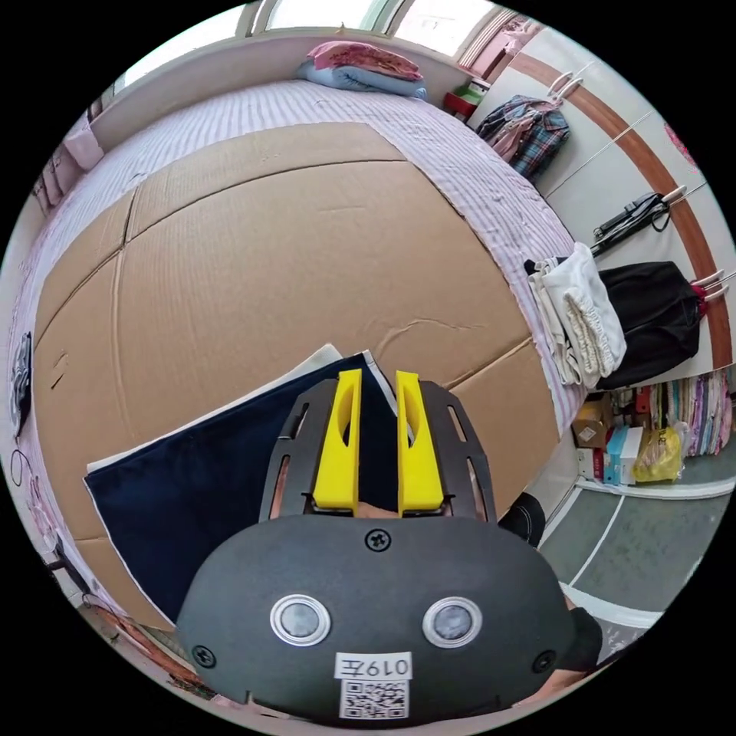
Q1. The surface at (277, 287) nearer to the lens than the surface at (198, 387)?
a: No
b: Yes
A1. a

Q2. The surface at (199, 330) nearer to the lens than the surface at (286, 247)?
a: No
b: Yes
A2. b

Q3. The surface at (265, 453) nearer to the lens than the surface at (210, 235)?
a: No
b: Yes
A3. b

Q4. What's the length of the vector from the surface at (286, 247) to the surface at (265, 453)?
a: 37.9 centimetres
b: 68.9 centimetres
A4. a

Q5. How far from the surface at (198, 387) is the surface at (277, 287)?
a: 32.1 centimetres
b: 22.5 centimetres
A5. b

Q6. Give me the depth of the surface at (368, 242).
a: 41.0 centimetres
b: 68.1 centimetres
A6. a

Q7. What's the length of the vector from the surface at (368, 242) to the surface at (210, 235)?
a: 71.1 centimetres
b: 35.3 centimetres
c: 17.6 centimetres
d: 143.1 centimetres
A7. b

